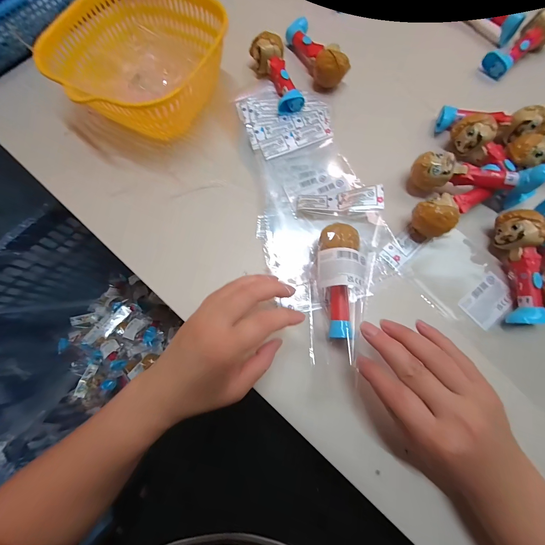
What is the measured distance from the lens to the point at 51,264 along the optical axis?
0.814 meters

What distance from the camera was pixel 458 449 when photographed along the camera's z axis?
0.176 metres

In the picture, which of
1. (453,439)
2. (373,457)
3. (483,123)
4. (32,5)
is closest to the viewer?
(453,439)

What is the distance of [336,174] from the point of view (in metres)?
0.333

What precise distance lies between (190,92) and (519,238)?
0.401m

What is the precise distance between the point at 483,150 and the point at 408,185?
9.6 centimetres

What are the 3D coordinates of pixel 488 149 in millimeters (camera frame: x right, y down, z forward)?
(264, -151, 316)

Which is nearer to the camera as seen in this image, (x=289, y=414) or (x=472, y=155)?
(x=289, y=414)

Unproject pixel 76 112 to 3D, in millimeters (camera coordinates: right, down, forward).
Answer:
(-276, -226, 365)

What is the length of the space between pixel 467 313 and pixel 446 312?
23mm

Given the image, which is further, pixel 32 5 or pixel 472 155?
pixel 32 5

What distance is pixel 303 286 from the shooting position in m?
0.300

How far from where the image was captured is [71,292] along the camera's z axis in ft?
3.262

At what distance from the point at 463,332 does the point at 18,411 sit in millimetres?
920

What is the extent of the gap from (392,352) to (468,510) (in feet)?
0.482

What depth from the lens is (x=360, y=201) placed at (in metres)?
0.299

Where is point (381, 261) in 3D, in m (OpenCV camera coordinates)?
(0.129, -0.013, 0.305)

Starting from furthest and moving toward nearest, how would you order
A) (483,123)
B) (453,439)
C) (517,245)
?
(483,123)
(517,245)
(453,439)

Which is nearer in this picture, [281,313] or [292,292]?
[281,313]

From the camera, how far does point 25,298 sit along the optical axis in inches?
33.35

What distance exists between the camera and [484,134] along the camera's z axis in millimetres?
314

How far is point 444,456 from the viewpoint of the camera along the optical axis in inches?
7.10

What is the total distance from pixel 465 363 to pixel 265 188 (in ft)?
0.886
